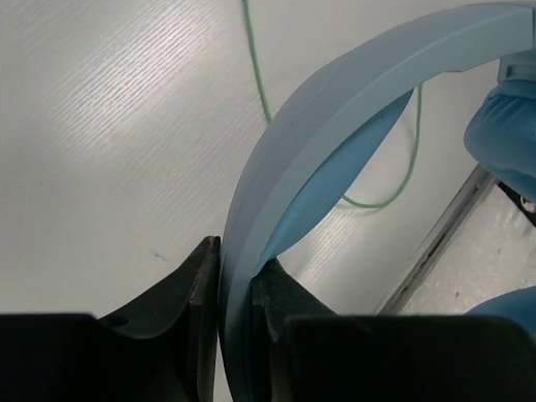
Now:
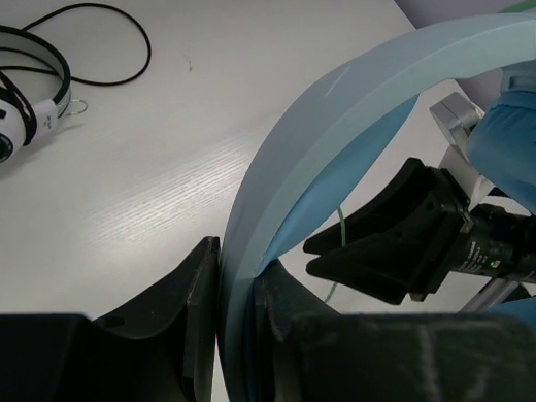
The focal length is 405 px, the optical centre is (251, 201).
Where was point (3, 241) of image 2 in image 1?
out of view
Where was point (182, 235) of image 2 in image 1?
[122, 97]
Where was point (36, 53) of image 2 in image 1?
out of view
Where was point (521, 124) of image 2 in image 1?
moved
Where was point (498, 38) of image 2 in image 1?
moved
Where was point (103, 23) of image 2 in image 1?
out of view
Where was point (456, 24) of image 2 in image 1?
moved
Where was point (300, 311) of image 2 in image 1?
on the gripper
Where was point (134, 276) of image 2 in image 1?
[68, 172]
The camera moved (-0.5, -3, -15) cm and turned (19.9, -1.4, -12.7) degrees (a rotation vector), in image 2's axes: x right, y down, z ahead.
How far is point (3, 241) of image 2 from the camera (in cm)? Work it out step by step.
Same point in image 1: out of view, so can't triangulate
Estimated depth: about 43.5 cm
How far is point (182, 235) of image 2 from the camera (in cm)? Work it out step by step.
Same point in image 1: (122, 97)
Lens distortion: small
Corrected for the turn = (122, 97) rotated by (-19.9, 1.4, 12.7) degrees = (147, 216)
Disparity in x = 147 - 182 = -35 px
Pixels from centre = 147 - 251 = -104 px
Depth = (focal length * move right - pixels from centre * move ahead) / disparity = (405 * (-0.5) - (-104) * (-15)) / (-35) = (-202.5 - 1560) / (-35) = -1762.5 / (-35) = 50.4 cm
